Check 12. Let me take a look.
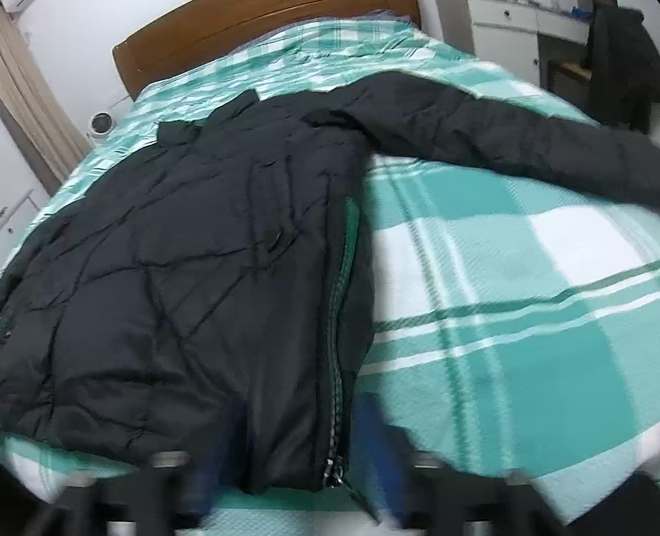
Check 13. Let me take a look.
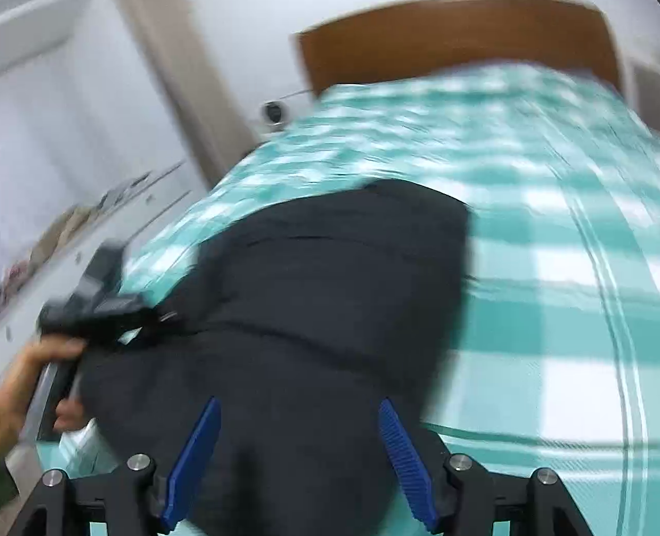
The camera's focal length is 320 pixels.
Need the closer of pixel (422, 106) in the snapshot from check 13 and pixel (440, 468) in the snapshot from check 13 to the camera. That would be pixel (440, 468) in the snapshot from check 13.
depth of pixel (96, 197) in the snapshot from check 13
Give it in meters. The camera is 1.949 m from pixel (96, 197) in the snapshot from check 13.
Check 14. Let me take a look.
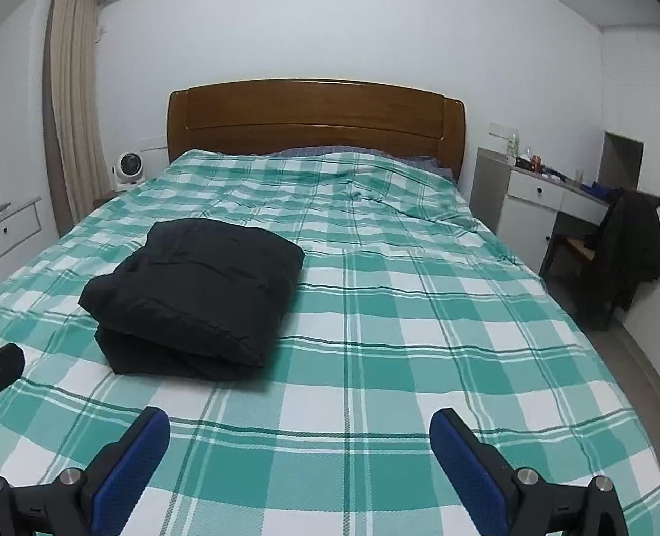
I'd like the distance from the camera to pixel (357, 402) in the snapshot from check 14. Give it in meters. The camera is 0.385 m from pixel (357, 402) in the snapshot from check 14.
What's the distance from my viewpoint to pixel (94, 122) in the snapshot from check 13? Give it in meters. It's 1.849 m away.
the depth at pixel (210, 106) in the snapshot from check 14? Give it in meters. Roughly 1.739 m.
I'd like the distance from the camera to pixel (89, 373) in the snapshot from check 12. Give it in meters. It's 0.154 m away.
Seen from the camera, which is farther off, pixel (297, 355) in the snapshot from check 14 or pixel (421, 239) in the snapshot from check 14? Pixel (421, 239) in the snapshot from check 14, it's more distant.
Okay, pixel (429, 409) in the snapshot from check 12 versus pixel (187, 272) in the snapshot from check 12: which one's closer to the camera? Pixel (429, 409) in the snapshot from check 12 is nearer the lens.
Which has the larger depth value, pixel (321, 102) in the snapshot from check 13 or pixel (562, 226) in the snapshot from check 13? Pixel (321, 102) in the snapshot from check 13, it's more distant.
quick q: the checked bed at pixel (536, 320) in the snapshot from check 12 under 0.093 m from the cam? no
